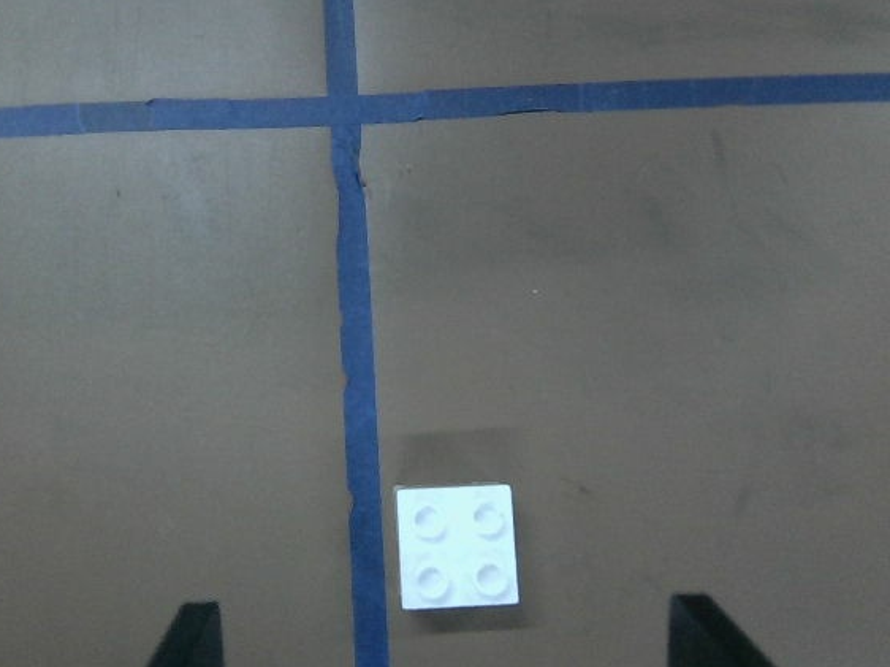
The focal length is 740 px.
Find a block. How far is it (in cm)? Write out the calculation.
Position in the image: (455, 529)
Endpoints: (454, 487), (460, 606)
Apparent size = sqrt((460 - 454)**2 + (606 - 487)**2) = 119 px
Physical size ~ 3.2 cm
Distance from the camera = focal length * physical size / apparent size = 740 * 3.2 / 119 = 19.9 cm
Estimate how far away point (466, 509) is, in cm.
20.3
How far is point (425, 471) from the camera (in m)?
0.22
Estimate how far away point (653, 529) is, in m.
0.22
